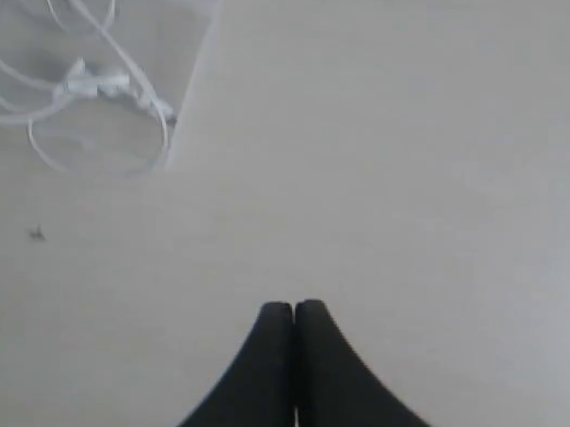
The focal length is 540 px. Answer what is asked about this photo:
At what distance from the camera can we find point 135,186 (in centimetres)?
29.2

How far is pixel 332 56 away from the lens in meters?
0.30

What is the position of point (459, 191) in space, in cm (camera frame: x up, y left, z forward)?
(1.3, -10.0, 30.8)

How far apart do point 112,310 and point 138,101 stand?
0.11 meters

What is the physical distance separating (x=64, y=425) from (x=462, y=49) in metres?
0.30

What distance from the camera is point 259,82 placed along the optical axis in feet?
0.97

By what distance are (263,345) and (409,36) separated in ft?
0.83

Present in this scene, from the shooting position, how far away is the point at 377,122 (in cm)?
30.3

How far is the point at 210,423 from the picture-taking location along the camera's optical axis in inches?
2.93

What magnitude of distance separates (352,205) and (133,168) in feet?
0.40

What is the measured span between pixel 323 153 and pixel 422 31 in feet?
0.29

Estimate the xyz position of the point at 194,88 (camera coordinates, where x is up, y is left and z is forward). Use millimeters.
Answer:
(69, 50, 292)

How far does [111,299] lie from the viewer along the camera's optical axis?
0.966ft

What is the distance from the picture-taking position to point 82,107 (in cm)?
28.8

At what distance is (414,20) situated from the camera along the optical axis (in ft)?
0.99

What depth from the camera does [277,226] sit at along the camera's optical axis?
30.0 centimetres

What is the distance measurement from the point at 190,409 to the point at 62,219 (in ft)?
0.41

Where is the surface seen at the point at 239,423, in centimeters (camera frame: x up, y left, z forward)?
(-2.8, 0.6, 7.4)
